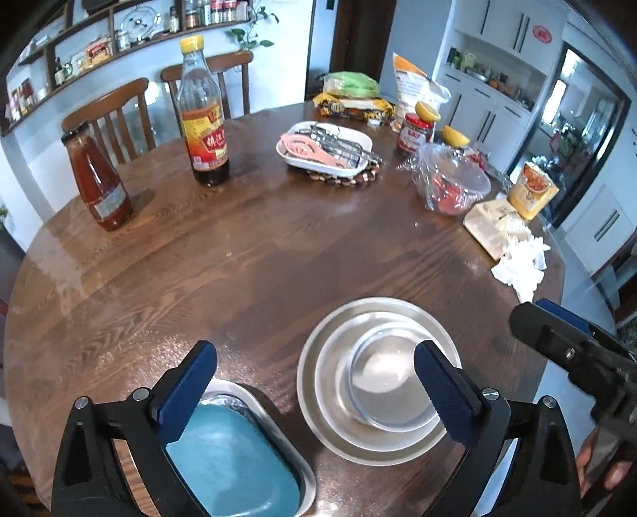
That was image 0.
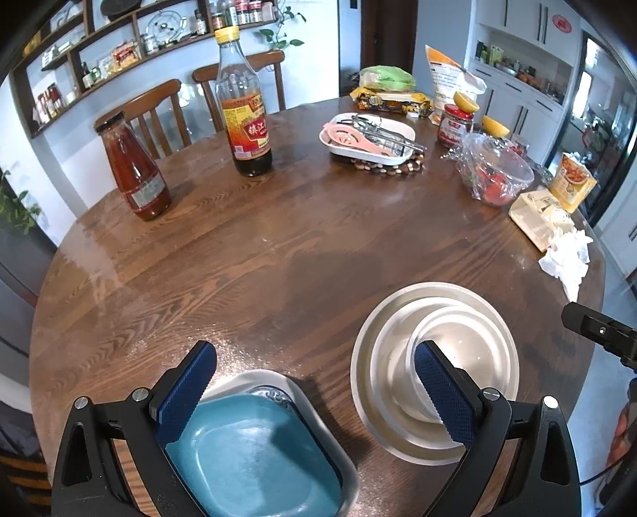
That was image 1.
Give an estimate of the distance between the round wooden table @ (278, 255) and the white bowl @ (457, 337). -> About 20.3 centimetres, straight-line.
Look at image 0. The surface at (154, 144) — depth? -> The depth is 83.4 centimetres.
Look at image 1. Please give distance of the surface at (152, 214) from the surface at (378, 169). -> Around 36.8 centimetres, point to point.
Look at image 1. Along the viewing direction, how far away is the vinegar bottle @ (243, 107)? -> About 26.1 centimetres.
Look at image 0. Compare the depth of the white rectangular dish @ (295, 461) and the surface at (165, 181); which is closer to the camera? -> The white rectangular dish @ (295, 461) is nearer.
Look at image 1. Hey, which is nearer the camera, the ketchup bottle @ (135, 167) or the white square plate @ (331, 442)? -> Going with the white square plate.
